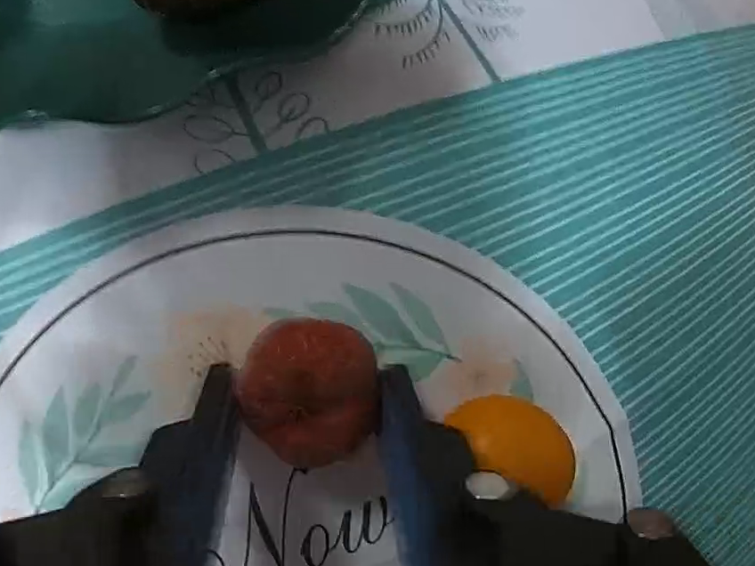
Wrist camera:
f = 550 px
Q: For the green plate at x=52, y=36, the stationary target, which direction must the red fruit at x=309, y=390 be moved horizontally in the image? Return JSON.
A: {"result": "left"}
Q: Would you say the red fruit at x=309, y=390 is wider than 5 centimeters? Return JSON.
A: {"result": false}
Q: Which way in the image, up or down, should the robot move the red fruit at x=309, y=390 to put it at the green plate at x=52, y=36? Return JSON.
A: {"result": "up"}
